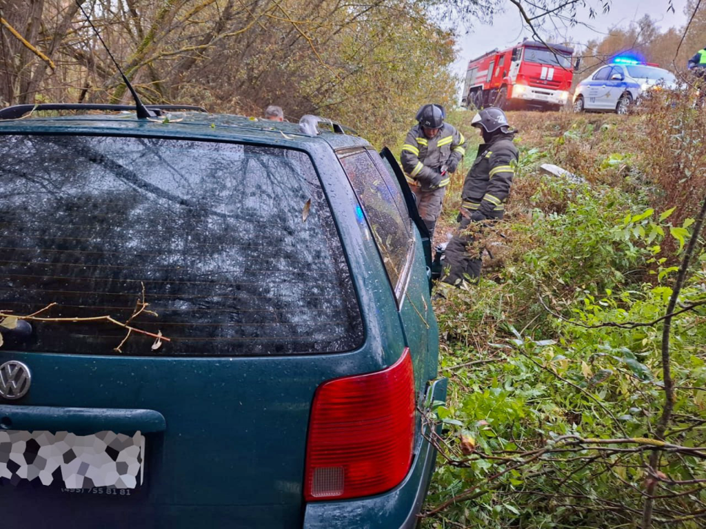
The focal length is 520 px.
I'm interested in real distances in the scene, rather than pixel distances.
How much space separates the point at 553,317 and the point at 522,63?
626 inches

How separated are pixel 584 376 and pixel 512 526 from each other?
898 mm

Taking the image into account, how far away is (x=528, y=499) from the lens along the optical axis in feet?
7.18

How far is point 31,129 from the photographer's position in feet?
5.42

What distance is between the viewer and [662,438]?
1692 millimetres

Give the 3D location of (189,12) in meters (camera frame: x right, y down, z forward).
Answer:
(-1.88, -2.90, 6.03)

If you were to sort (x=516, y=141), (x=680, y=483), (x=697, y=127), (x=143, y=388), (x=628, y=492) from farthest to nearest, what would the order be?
(x=516, y=141)
(x=697, y=127)
(x=628, y=492)
(x=680, y=483)
(x=143, y=388)

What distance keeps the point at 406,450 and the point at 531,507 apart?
1.06 meters

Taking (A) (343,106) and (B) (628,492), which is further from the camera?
(A) (343,106)

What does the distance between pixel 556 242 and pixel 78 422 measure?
4.05 meters

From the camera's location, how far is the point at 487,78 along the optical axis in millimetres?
21422

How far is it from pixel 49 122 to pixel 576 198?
466 centimetres

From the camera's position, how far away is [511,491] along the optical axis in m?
2.12

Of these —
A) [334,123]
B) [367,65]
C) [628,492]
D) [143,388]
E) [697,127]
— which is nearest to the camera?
[143,388]

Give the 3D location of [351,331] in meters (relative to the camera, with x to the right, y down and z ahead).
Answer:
(0.00, 0.17, 1.31)

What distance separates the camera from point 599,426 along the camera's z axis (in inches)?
99.9

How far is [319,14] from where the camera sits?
370 inches

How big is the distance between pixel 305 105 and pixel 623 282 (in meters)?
7.96

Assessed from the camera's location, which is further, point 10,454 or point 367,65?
point 367,65

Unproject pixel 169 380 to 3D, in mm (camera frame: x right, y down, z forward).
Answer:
(-431, 274, 1233)

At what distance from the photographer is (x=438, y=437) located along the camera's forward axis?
177 cm

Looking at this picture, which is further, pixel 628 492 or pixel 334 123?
pixel 334 123

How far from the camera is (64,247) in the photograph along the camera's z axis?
1402mm
